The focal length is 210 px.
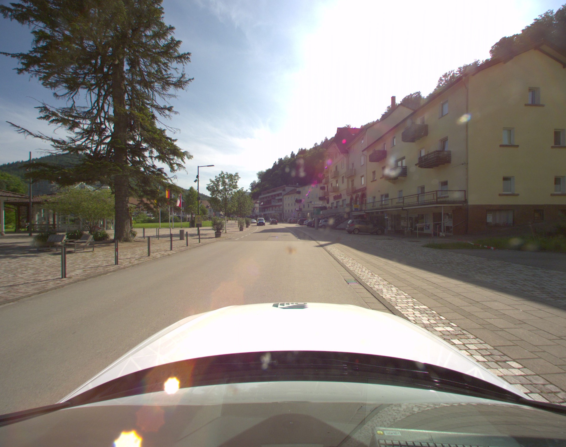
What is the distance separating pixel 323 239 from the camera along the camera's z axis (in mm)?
17082

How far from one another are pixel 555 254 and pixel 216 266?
44.0ft

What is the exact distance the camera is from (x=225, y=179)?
82.7 ft

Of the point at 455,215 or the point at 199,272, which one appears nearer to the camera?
the point at 199,272

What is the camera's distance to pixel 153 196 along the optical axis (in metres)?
16.2

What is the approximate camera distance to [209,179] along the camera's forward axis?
24.5 m

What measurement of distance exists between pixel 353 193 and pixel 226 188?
2389 centimetres

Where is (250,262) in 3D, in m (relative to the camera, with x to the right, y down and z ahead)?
(-1.35, 1.47, 7.86)

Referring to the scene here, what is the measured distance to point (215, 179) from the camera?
2401 cm

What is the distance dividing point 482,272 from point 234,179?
2395 cm

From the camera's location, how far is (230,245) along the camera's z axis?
13.0m

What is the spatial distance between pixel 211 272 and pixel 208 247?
658 centimetres

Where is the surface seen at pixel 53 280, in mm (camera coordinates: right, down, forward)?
(-6380, 1573, 5787)

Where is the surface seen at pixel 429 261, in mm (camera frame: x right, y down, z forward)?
(5044, 1366, 7482)

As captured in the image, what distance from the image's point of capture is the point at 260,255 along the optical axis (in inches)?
371

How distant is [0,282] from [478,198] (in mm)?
24759

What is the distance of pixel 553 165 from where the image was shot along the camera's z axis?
1670cm

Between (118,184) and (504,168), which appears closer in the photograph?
(118,184)

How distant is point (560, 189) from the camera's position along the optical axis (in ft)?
56.0

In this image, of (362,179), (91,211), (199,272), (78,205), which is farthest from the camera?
(362,179)

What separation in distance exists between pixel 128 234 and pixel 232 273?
1147 cm

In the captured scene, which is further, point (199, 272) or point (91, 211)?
point (91, 211)

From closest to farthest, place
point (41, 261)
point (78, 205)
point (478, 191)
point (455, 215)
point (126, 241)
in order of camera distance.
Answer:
point (41, 261) → point (126, 241) → point (478, 191) → point (455, 215) → point (78, 205)
